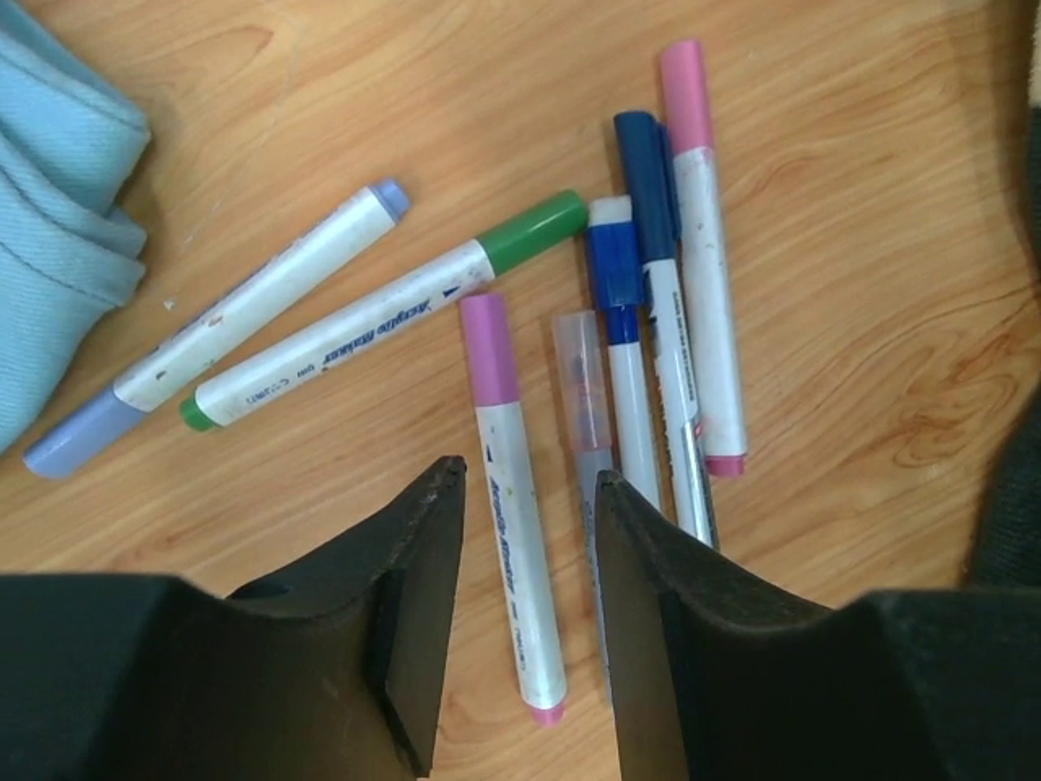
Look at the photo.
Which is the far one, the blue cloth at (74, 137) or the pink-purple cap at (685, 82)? I think the pink-purple cap.
